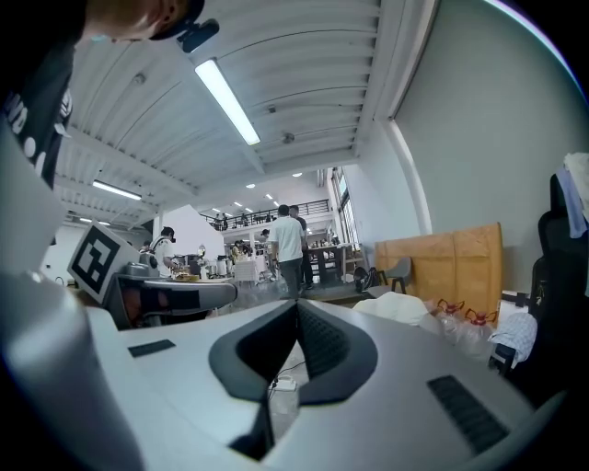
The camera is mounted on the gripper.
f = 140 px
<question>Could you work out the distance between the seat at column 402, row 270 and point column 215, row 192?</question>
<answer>About 3.78 m.</answer>
